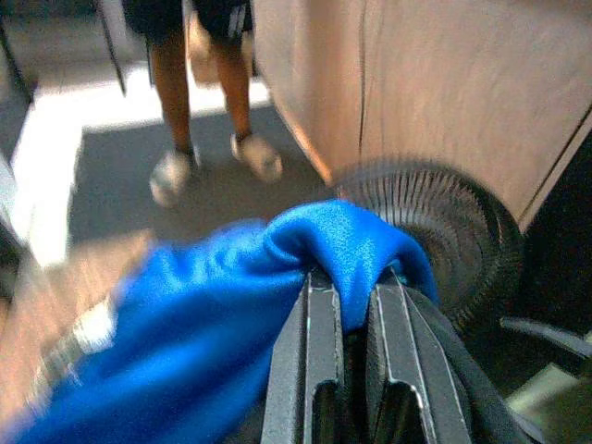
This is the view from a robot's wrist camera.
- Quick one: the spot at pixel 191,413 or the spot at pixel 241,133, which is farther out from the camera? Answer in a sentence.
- My answer is the spot at pixel 241,133.
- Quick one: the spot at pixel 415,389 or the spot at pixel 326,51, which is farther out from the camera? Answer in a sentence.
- My answer is the spot at pixel 326,51.
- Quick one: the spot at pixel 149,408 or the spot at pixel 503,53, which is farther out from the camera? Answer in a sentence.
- My answer is the spot at pixel 503,53.
